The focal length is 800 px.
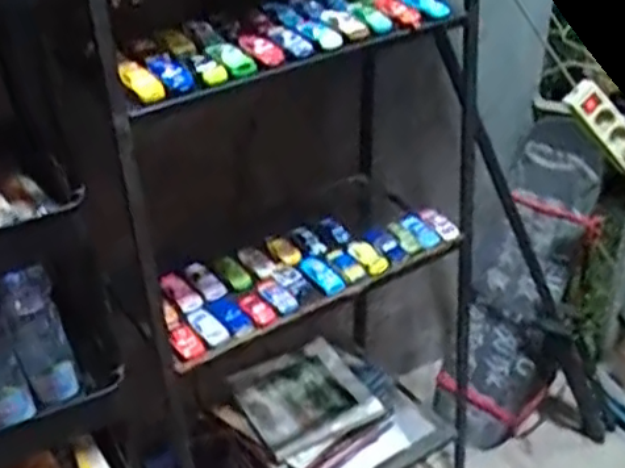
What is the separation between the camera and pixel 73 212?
2.975ft

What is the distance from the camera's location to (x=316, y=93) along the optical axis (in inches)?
53.60

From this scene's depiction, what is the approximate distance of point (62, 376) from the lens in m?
1.04

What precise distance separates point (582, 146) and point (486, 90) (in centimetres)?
28.3

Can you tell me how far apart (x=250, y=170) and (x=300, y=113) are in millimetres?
143

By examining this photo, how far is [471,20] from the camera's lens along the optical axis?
3.777ft

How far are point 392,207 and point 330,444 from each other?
47.2 centimetres

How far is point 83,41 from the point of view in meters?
1.01

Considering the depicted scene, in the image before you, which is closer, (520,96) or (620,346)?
(520,96)

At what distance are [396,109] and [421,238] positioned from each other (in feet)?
0.94

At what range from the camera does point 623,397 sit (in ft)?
5.54

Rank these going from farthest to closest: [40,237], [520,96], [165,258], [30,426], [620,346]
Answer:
[620,346] > [520,96] > [165,258] > [30,426] > [40,237]

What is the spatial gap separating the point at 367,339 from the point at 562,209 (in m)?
0.50

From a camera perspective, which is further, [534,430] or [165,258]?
[534,430]

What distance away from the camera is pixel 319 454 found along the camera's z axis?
1.42 metres

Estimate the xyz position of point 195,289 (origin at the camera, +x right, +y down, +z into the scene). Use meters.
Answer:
(-0.177, 0.084, 1.202)

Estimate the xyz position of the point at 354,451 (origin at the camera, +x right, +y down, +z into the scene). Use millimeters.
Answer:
(77, 396, 1452)

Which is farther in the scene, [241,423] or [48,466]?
[241,423]

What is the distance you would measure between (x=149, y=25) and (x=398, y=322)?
0.87 m

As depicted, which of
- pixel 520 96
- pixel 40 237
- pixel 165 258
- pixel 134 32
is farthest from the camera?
pixel 520 96

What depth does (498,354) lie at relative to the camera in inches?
68.53

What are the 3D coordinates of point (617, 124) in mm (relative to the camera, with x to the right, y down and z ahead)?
(515, -185, 1353)

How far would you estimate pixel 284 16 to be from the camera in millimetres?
1105
